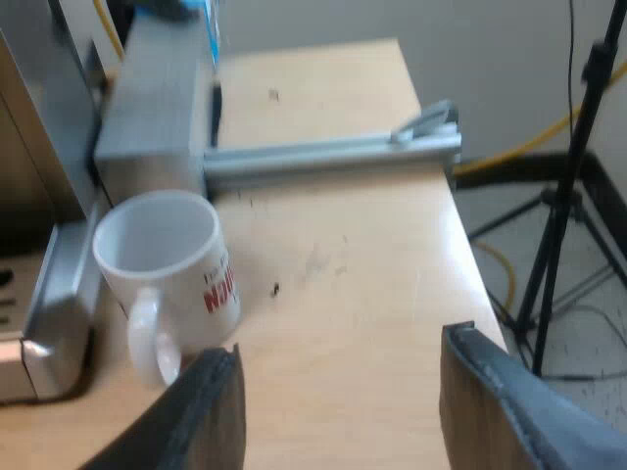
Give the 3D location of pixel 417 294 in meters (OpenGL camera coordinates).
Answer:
(0.075, -0.038, -0.471)

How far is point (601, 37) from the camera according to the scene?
55.90 inches

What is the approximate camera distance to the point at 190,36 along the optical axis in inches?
25.66

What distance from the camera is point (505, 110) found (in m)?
1.543

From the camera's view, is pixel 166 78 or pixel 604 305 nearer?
pixel 166 78

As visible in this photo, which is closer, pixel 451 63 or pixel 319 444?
pixel 319 444

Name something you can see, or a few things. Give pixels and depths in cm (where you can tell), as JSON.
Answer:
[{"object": "mug", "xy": [162, 265]}, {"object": "metal rail", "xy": [323, 158], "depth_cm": 55.4}]

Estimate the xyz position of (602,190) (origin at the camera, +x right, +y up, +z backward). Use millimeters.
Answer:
(751, 148, -1617)

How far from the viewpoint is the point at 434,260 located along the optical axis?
0.495m

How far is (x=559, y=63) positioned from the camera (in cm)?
146.0

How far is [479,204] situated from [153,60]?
4.087 feet

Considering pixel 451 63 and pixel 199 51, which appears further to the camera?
pixel 451 63

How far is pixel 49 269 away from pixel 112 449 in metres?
0.385

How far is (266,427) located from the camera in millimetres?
397

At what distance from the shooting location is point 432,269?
0.488 meters

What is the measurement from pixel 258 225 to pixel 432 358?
200 millimetres

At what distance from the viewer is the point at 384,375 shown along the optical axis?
41.9 cm

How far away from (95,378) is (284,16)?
1069 millimetres
